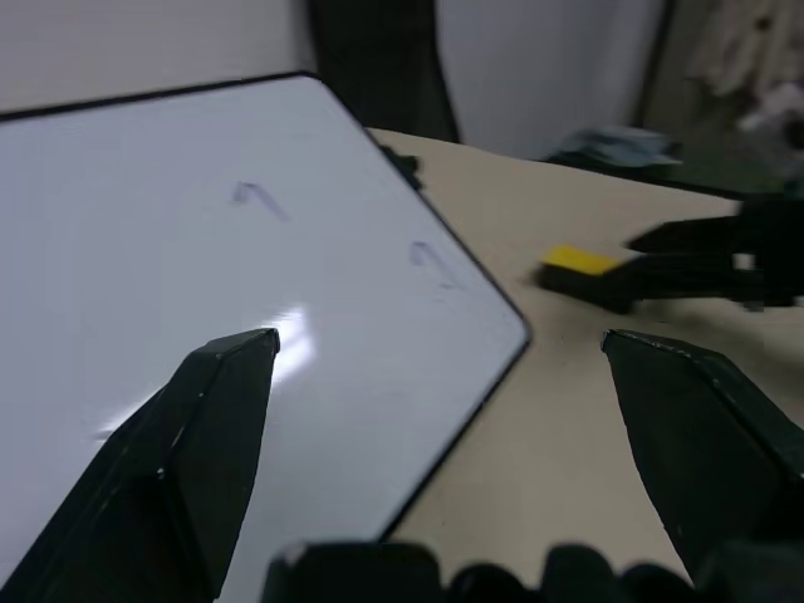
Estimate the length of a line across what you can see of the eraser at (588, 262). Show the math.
Real size ≈ 4.4 cm
Edge pixels: (547, 252), (613, 268)
Apparent size = √((613 − 547)² + (268 − 252)²) = 68 px
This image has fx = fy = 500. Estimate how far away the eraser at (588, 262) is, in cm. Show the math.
Depth = focal length × real size ÷ apparent size = 500 × 4.4 ÷ 68 = 32.4 cm
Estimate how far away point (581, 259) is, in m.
0.331
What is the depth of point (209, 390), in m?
0.070
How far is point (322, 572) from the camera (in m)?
0.049
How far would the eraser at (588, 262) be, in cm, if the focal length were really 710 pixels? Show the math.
Depth = focal length × real size ÷ apparent size = 710 × 4.4 ÷ 68 = 45.9 cm
